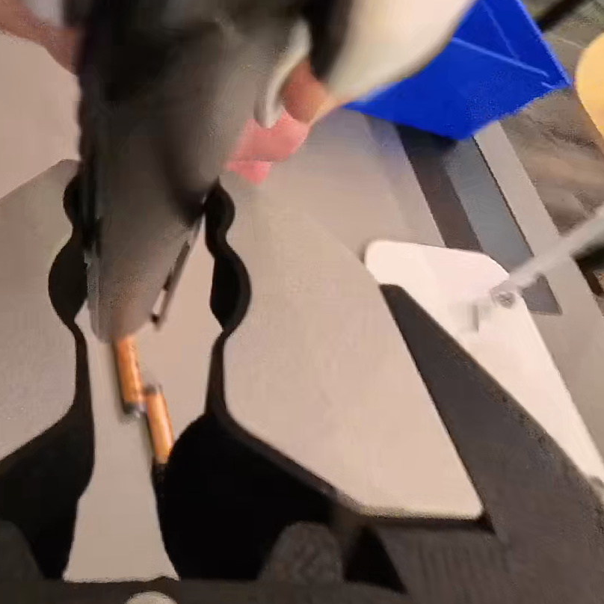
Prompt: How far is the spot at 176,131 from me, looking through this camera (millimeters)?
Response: 65 millimeters

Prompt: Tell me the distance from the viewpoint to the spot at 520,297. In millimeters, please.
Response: 555 millimeters

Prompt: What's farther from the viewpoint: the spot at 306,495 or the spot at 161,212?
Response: the spot at 161,212

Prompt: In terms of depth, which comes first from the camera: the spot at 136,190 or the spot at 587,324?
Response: the spot at 136,190

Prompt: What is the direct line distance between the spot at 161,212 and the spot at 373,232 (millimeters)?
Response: 397 millimeters

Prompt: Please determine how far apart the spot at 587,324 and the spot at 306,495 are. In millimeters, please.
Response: 589 millimeters

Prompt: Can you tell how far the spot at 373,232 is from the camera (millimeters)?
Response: 480 millimeters

